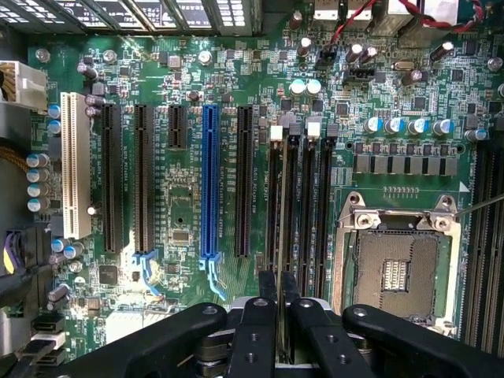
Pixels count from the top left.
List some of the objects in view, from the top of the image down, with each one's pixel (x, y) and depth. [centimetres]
1. silver capacitor: [355, 50]; 17.0 cm
2. silver capacitor: [90, 73]; 18.2 cm
3. white plastic connector: [24, 86]; 16.8 cm
4. black expansion slot: [143, 114]; 17.7 cm
5. black expansion slot: [177, 122]; 18.1 cm
6. silver capacitor: [442, 127]; 17.5 cm
7. white plastic connector: [276, 131]; 17.1 cm
8. black expansion slot: [245, 133]; 18.0 cm
9. black expansion slot: [111, 138]; 18.0 cm
10. black memory slot: [328, 144]; 17.5 cm
11. white expansion slot: [75, 148]; 17.7 cm
12. black memory slot: [275, 150]; 18.3 cm
13. black memory slot: [292, 153]; 18.3 cm
14. green motherboard: [242, 157]; 18.1 cm
15. silver capacitor: [35, 190]; 18.6 cm
16. black memory slot: [306, 198]; 18.6 cm
17. silver capacitor: [76, 249]; 19.0 cm
18. blue expansion slot: [209, 257]; 18.5 cm
19. silver capacitor: [62, 290]; 19.5 cm
20. white plastic connector: [59, 339]; 19.7 cm

